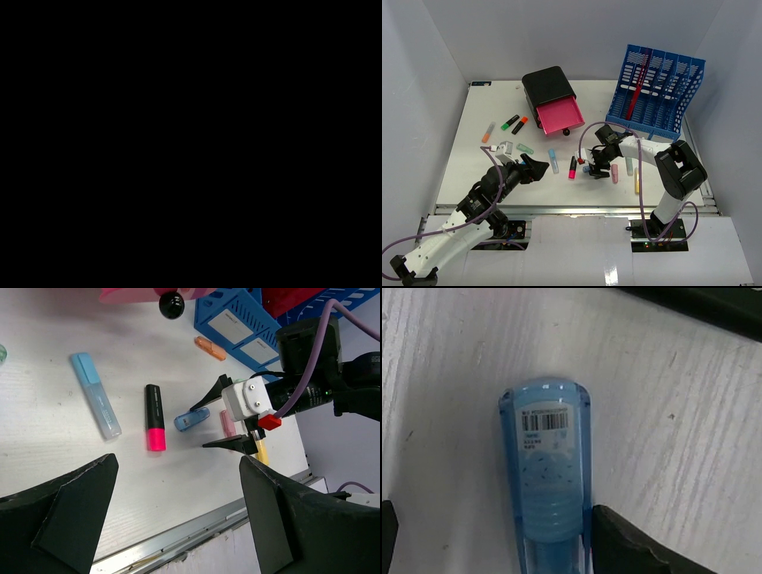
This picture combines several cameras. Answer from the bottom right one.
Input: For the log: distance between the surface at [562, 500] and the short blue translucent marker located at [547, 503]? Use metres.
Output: about 0.005 metres
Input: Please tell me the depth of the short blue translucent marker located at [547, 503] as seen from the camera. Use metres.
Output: about 0.135 metres
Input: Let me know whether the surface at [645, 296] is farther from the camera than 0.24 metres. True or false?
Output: false
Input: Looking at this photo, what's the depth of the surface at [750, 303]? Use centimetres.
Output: about 13.2 centimetres
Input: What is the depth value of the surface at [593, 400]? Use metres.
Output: about 0.144 metres
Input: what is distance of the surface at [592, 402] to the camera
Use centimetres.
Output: about 14.4 centimetres
